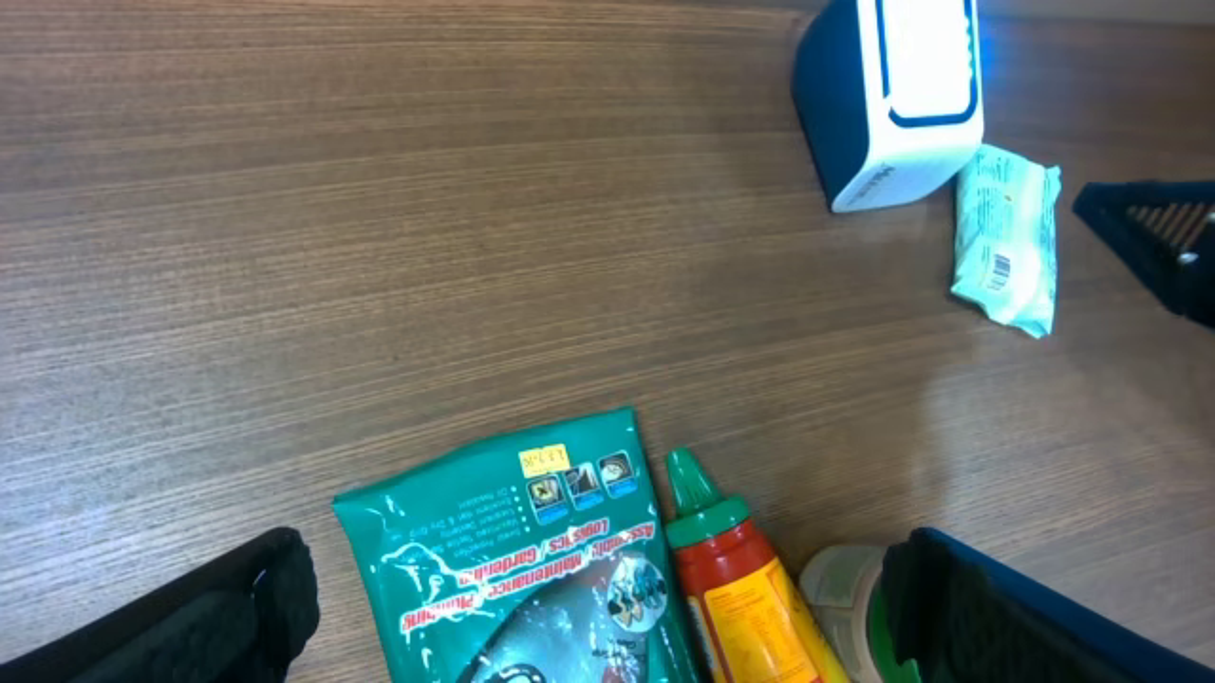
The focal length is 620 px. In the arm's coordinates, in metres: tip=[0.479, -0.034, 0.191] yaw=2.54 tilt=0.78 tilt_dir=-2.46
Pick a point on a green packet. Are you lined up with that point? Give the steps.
Green packet: pixel (507, 543)
Going straight down, the gripper lands at: (490, 533)
Gap right in the image ≈ 0.008 m
Gap up in the image ≈ -0.004 m
Image right, in the arm's axes = (cos(yaw), sin(yaw)) = (cos(2.54), sin(2.54)) = (-0.824, 0.566)
Image up, in the arm's axes = (-sin(yaw), cos(yaw)) = (-0.566, -0.824)
Move = gap right × image right + gap up × image up = 0.008 × (-0.824, 0.566) + (-0.004) × (-0.566, -0.824) = (-0.004, 0.008) m
Target = tip + move = (0.479, -0.034) + (-0.004, 0.008) = (0.475, -0.026) m
Distance to move = √((-0.004)² + 0.008²) = 0.009 m
Lined up (within 0.02 m)? 0.009 < 0.02, so yes
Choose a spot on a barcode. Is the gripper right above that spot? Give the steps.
Barcode: pixel (1001, 268)
Going straight down, the gripper lands at: (490, 533)
Gap right in the image ≈ 0.309 m
Gap up in the image ≈ 0.161 m
Image right, in the arm's axes = (cos(yaw), sin(yaw)) = (cos(2.54), sin(2.54)) = (-0.824, 0.566)
Image up, in the arm's axes = (-sin(yaw), cos(yaw)) = (-0.566, -0.824)
Move = gap right × image right + gap up × image up = 0.309 × (-0.824, 0.566) + 0.161 × (-0.566, -0.824) = (-0.346, 0.042) m
Target = tip + move = (0.479, -0.034) + (-0.346, 0.042) = (0.133, 0.008) m
Distance to move = √((-0.346)² + 0.042²) = 0.349 m
Lined up (within 0.02 m)? 0.349 ≥ 0.02, so no
